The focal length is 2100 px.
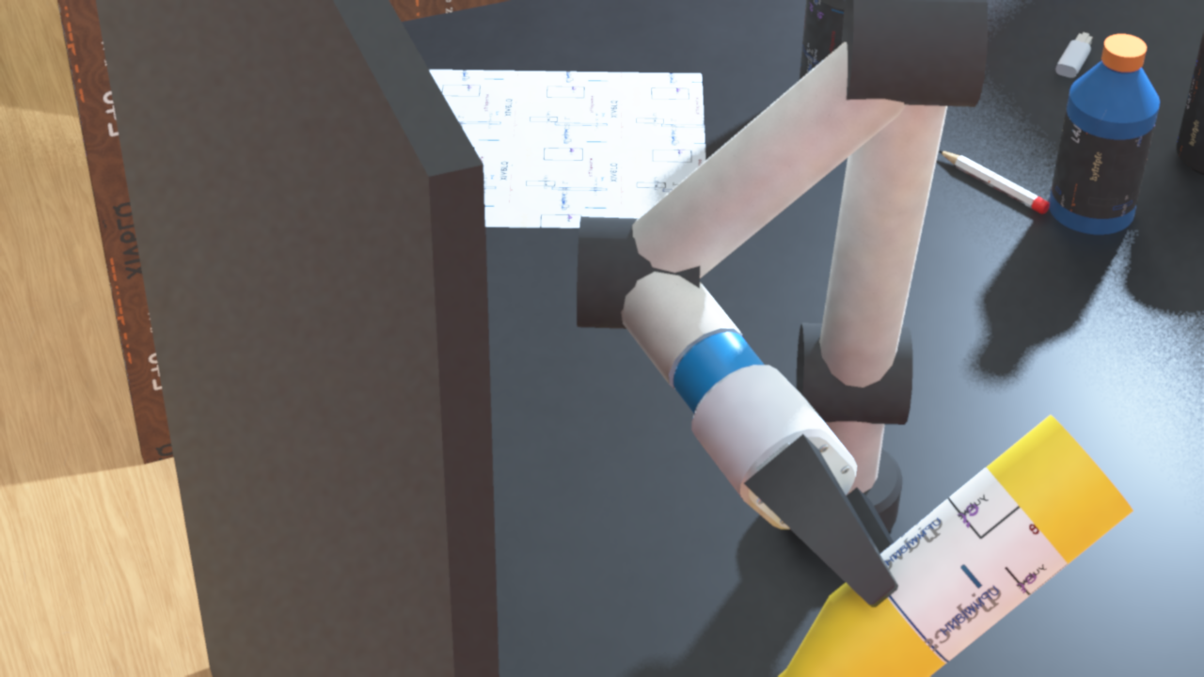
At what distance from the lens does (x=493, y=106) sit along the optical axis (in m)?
1.718

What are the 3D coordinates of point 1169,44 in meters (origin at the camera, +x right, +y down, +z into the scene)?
(0.487, -0.252, 1.801)

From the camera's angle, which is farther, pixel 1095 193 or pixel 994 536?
pixel 1095 193

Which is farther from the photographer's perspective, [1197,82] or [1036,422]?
[1197,82]

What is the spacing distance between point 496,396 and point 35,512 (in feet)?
3.739

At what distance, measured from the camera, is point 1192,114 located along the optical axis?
1.637 m

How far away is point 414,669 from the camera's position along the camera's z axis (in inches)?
38.92

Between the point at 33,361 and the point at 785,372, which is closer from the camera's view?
the point at 785,372

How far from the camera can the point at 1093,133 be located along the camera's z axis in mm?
1547

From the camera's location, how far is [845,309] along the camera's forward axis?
1217 millimetres

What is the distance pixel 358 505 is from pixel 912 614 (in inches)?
10.76

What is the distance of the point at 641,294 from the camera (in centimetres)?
112.2

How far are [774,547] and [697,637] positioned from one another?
92mm

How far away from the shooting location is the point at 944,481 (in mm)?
1400

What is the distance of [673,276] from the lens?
1124 mm

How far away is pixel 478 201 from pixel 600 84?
1.024m

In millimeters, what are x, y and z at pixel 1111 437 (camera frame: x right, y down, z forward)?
(348, 68, 1434)

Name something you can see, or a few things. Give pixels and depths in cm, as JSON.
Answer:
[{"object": "plug", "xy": [1074, 55], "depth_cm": 176.5}, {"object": "pencil", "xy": [997, 182], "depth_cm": 163.7}]
